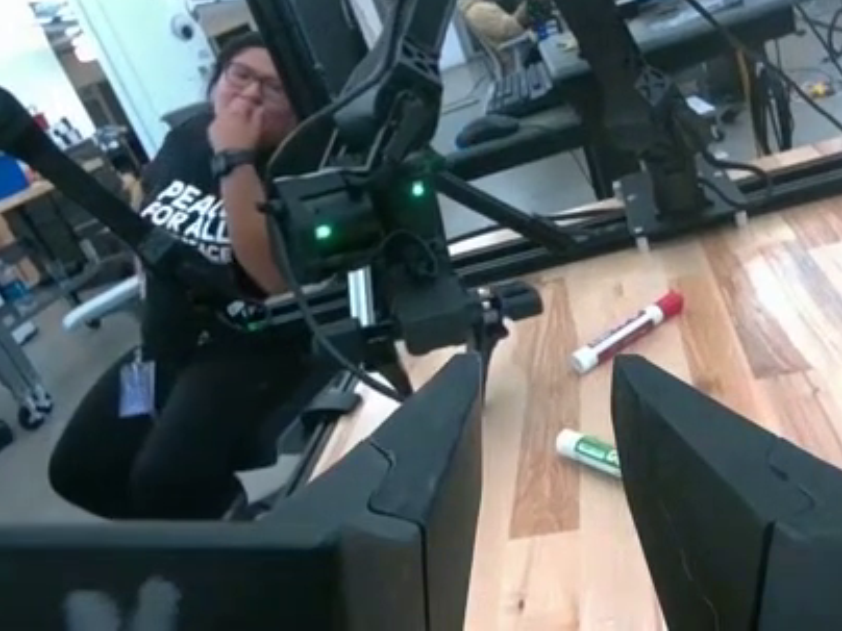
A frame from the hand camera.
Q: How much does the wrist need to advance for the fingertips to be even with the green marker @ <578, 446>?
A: Approx. 29.3 cm.
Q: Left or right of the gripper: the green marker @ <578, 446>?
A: Right.
